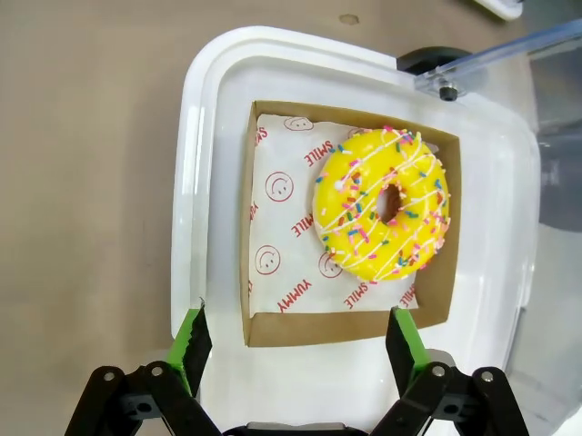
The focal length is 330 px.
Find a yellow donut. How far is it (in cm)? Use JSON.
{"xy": [376, 161], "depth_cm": 17.5}
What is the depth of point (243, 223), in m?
0.180
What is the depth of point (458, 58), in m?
0.152
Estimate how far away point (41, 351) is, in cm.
16.3
